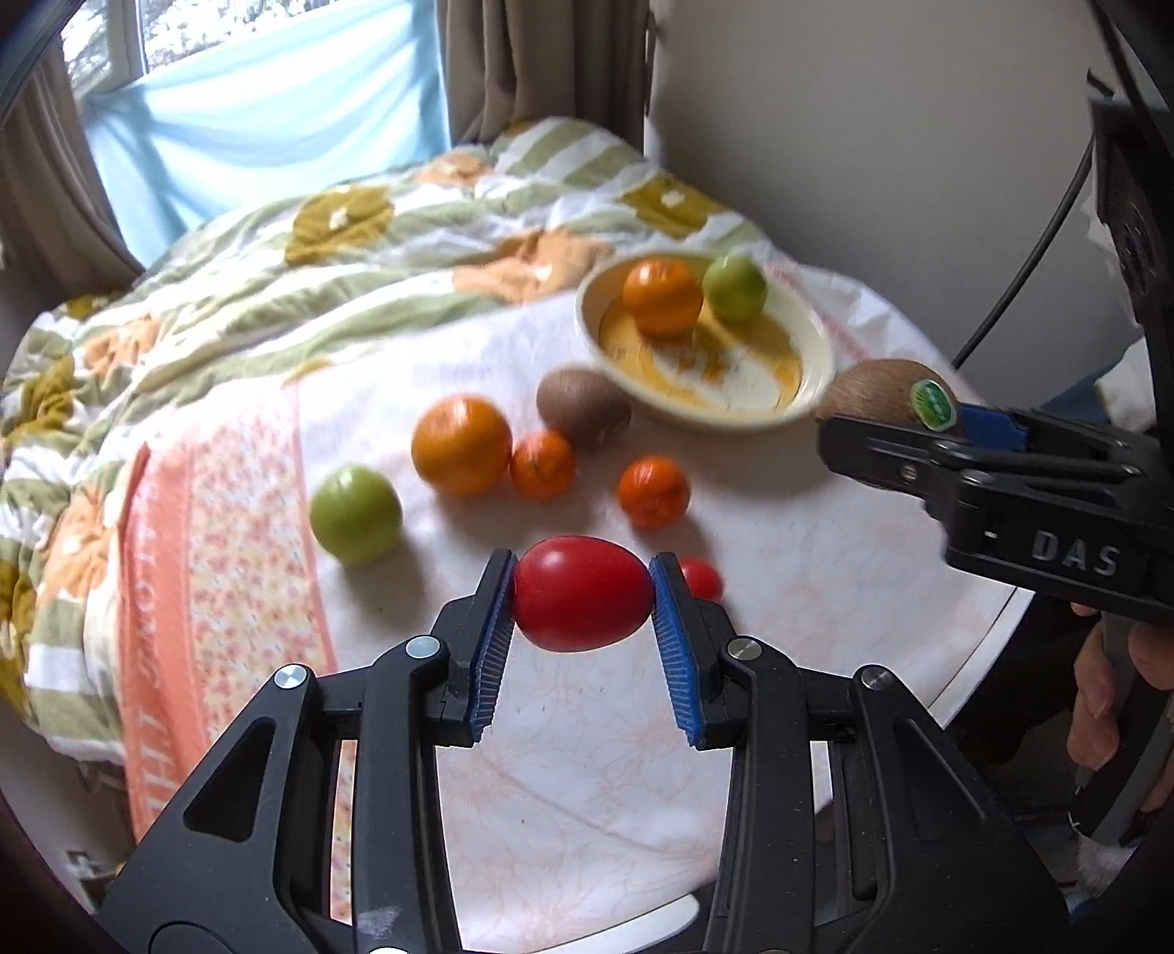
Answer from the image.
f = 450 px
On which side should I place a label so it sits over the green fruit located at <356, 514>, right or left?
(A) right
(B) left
B
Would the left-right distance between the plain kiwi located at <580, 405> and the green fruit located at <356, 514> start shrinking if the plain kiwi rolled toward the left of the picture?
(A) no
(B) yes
B
